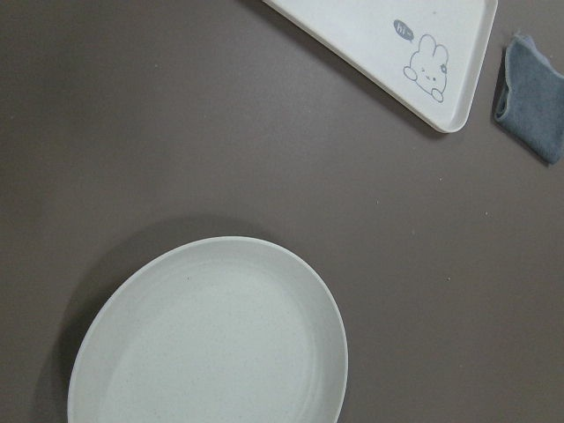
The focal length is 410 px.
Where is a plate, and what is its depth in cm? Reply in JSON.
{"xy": [207, 340], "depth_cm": 31.3}
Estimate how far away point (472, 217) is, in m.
0.488
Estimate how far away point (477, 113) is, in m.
0.473
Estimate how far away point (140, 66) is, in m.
0.279
